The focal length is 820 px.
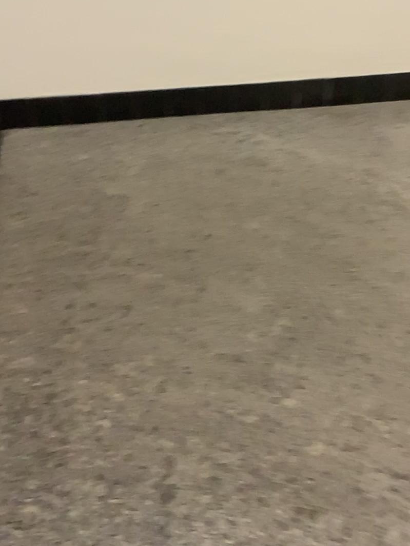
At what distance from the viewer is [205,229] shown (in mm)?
2039

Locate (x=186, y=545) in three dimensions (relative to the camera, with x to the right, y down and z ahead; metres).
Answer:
(-0.03, 0.46, 1.44)

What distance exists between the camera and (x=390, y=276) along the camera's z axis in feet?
6.22

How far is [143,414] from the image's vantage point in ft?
5.36

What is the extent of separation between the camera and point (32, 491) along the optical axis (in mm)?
1527

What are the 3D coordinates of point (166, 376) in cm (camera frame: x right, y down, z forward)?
(-8, 21, 171)

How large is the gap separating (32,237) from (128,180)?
31 centimetres

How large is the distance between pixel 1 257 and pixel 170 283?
1.37 feet

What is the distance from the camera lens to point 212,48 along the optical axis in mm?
2339

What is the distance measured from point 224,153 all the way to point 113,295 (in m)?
0.62

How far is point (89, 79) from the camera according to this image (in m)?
2.36

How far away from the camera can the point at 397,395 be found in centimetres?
165

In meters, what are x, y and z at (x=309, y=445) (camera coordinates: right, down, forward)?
(0.20, 0.32, 1.57)

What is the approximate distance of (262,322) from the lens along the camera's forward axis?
71.2 inches

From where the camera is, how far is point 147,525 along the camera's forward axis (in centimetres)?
147
